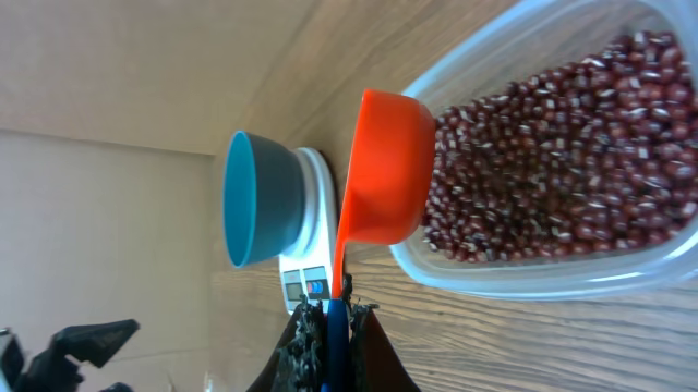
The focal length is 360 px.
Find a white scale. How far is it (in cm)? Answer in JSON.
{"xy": [307, 260], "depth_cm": 44.0}
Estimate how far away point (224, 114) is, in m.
0.87
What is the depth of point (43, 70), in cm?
66.1
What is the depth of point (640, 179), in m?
0.14
